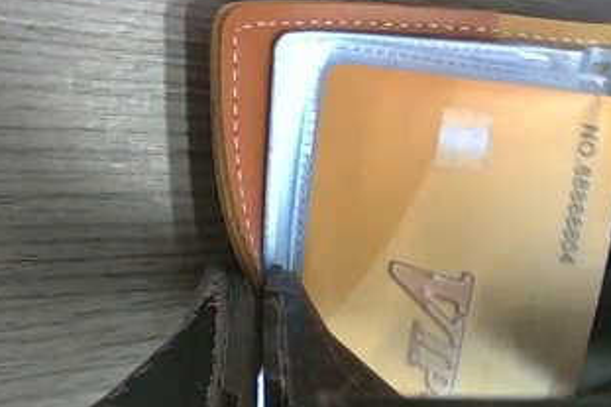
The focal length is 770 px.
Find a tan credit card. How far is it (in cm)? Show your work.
Position in the image: (462, 201)
Edges: (309, 220), (606, 257)
Size in pixels = √((606 - 309)² + (257 - 220)²) = 299 px
True size ≈ 5.5 cm
Depth = focal length · true size / size in pixels = 770 · 5.5 / 299 = 14.2 cm
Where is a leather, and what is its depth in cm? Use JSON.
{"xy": [248, 28], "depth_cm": 13.3}
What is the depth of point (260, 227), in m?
0.142
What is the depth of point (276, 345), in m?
0.103
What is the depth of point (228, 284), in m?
0.132
